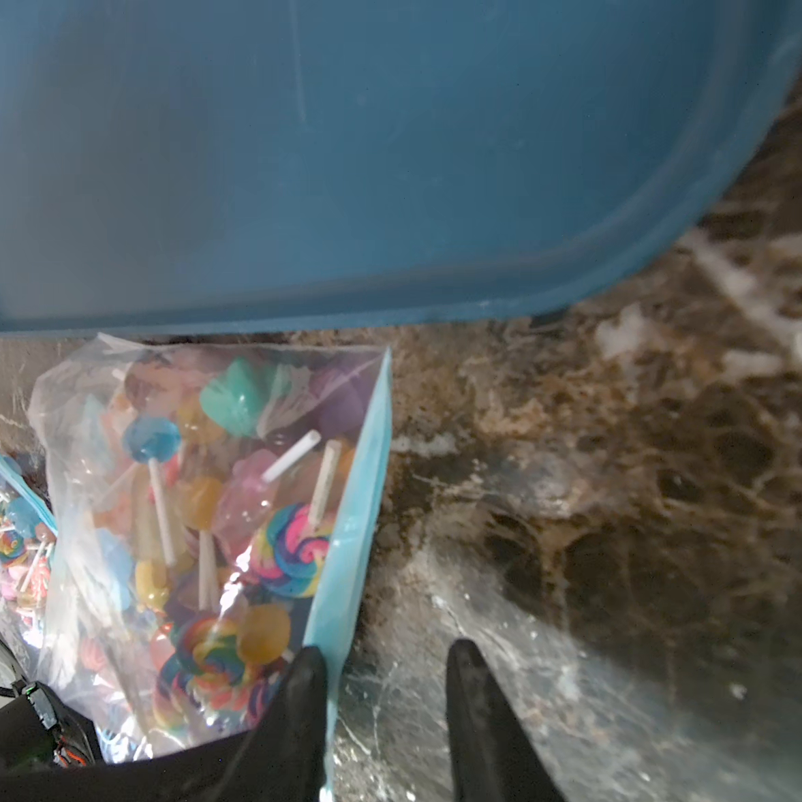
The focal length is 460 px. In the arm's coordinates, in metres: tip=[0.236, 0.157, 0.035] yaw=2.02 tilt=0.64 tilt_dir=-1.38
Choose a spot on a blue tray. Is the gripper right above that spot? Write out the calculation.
Blue tray: pixel (172, 165)
Spot straight below the gripper: (450, 592)
Error right in the image ≈ -0.088 m
Error up in the image ≈ 0.098 m
Image right, in the arm's axes = (cos(yaw), sin(yaw)) = (cos(2.02), sin(2.02)) = (-0.434, 0.901)
Image up, in the arm's axes = (-sin(yaw), cos(yaw)) = (-0.901, -0.434)
Move = error right × image right + error up × image up = -0.088 × (-0.434, 0.901) + 0.098 × (-0.901, -0.434) = (-0.050, -0.122) m
New position = tip + move = (0.236, 0.157) + (-0.050, -0.122) = (0.186, 0.035) m
Distance to move = √((-0.050)² + (-0.122)²) = 0.132 m
Lined up (within 0.02 m)? 0.132 ≥ 0.02, so no
